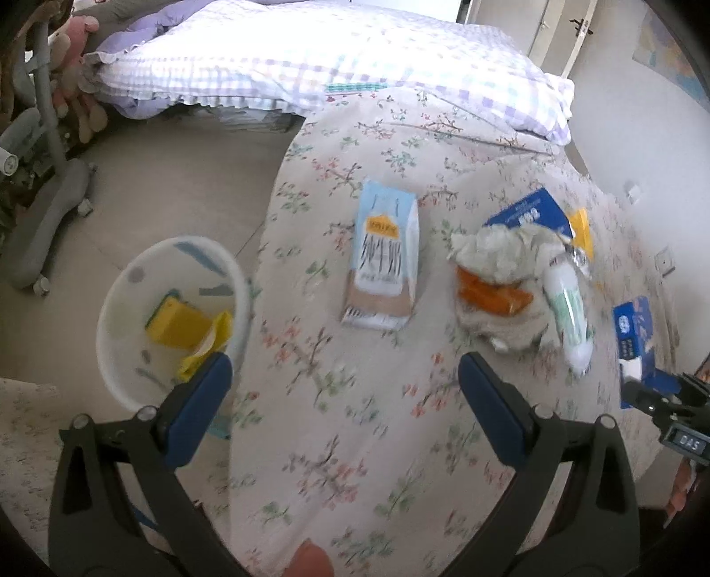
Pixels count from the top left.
Query: Which of the checked quilt seen at (310, 61) and the orange wrapper seen at (493, 292) is the camera farther from?
Result: The checked quilt.
Query: What distance is there between the spot seen at (386, 262) and pixel (451, 122) (centimetres)? No need to be exact.
Result: Around 27 cm.
Query: Depth estimate for the spot seen at (386, 262), please. I need it in centimetres. No need to be exact.
Result: Around 20 cm.
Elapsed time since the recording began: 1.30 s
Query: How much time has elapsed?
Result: 1.30 s
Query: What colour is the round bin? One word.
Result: White
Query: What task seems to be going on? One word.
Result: Tidying
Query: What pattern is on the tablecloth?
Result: Floral sprigs
Query: Depth estimate for the white bottle seen at (569, 315), please. I need it in centimetres. No need to be exact.
Result: Around 19 cm.
